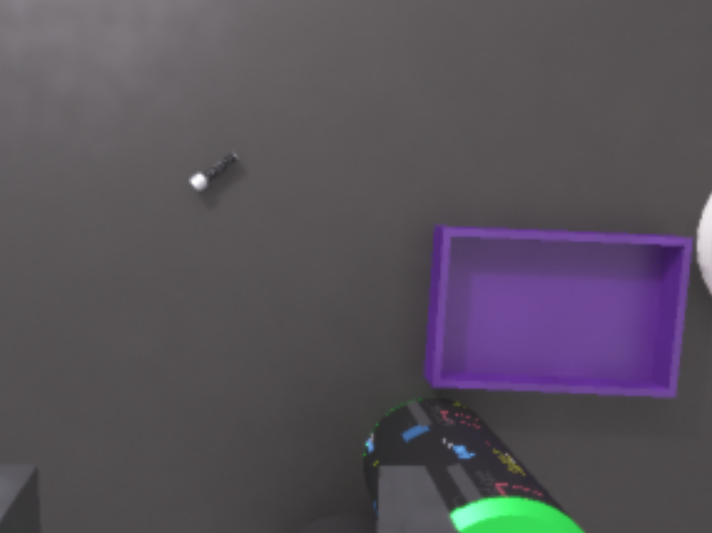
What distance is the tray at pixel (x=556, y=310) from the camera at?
37.3 cm.

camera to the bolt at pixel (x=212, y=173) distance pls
34.1 cm.

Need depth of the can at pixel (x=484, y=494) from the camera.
26.1 cm.

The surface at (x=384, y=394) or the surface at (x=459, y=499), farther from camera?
The surface at (x=384, y=394).

